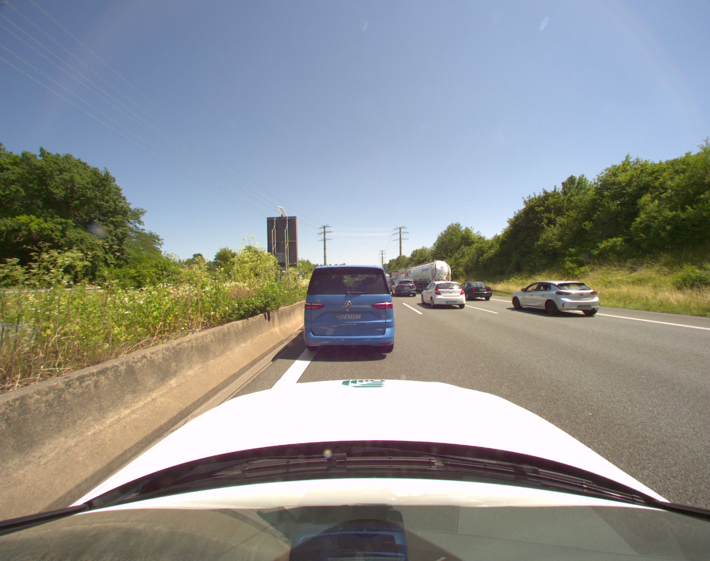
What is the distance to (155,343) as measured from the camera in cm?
339

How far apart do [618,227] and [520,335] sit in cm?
2789

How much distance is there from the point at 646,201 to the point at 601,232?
11.9ft

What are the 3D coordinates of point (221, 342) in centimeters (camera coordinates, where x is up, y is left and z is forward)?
(-101, 223, 427)

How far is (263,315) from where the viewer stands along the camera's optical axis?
6059 mm

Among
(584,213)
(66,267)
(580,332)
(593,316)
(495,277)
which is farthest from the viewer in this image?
(495,277)

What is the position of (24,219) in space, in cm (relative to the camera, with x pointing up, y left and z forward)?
(702, 3984, 3156)

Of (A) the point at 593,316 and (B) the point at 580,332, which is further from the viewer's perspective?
(A) the point at 593,316

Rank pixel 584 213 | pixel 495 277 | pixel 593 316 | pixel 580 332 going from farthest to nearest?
pixel 495 277
pixel 584 213
pixel 593 316
pixel 580 332

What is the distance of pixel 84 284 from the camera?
272 cm

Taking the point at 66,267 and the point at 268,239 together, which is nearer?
the point at 66,267

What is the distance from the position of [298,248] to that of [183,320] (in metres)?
7.44

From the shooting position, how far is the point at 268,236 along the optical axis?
1117 centimetres

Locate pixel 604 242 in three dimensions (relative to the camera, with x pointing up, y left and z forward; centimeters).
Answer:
(319, -2174, 2363)

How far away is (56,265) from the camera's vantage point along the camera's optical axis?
2.69 metres

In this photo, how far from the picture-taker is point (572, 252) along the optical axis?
2622 centimetres

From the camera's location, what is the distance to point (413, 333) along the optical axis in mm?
7588

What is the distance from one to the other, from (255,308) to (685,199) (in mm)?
30204

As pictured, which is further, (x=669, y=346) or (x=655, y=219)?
(x=655, y=219)

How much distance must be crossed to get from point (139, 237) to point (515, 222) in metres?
70.5

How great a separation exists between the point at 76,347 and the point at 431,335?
679 cm

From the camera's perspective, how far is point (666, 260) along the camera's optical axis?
17395 millimetres

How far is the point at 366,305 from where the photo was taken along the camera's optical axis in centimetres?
511
